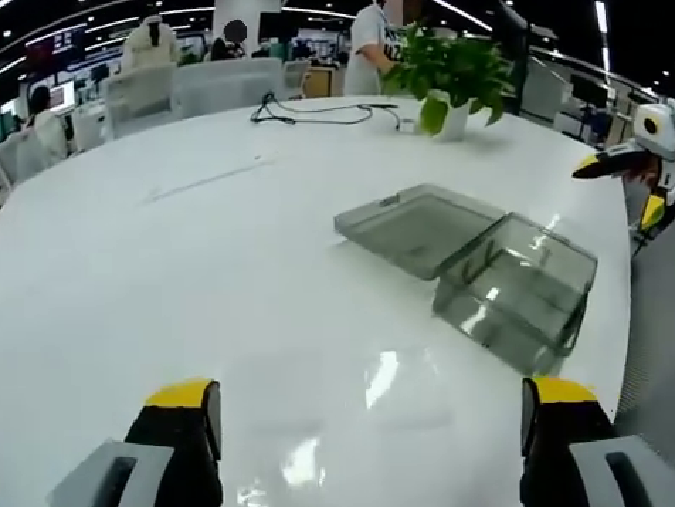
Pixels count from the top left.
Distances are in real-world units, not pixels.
1. If I drew a straight line from point (x=263, y=306) to point (x=396, y=178), how long would it be? Tell me briefly.
Roughly 0.316 metres.
2. Report the depth value at point (x=326, y=283). Tell me briefly.
About 0.260 metres.
3. Which one's further back, point (x=324, y=287) or point (x=396, y=178)? Answer in a sentence.
Point (x=396, y=178) is the more distant one.
